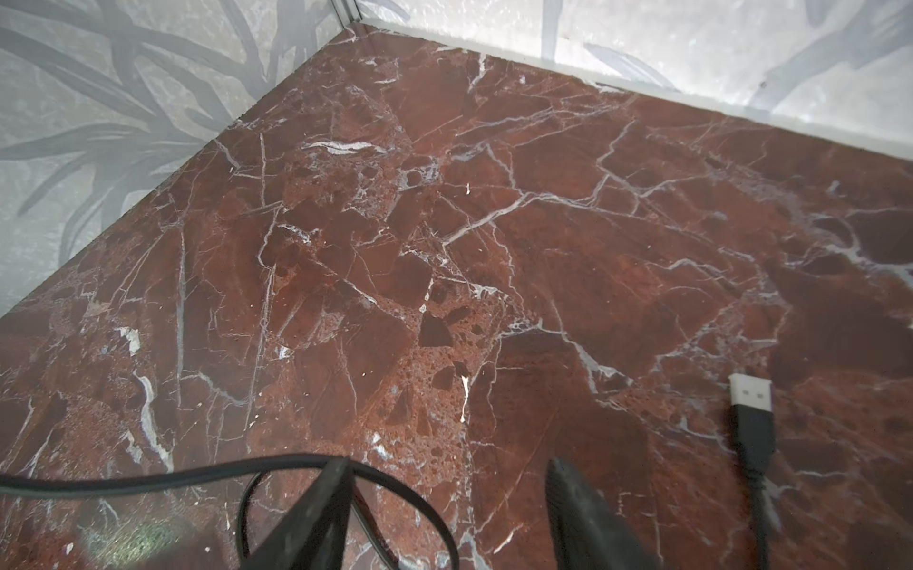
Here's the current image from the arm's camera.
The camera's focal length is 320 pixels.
> Is the black USB plug @ (x=750, y=394) less than 0.09 metres from where the fingers end?
no
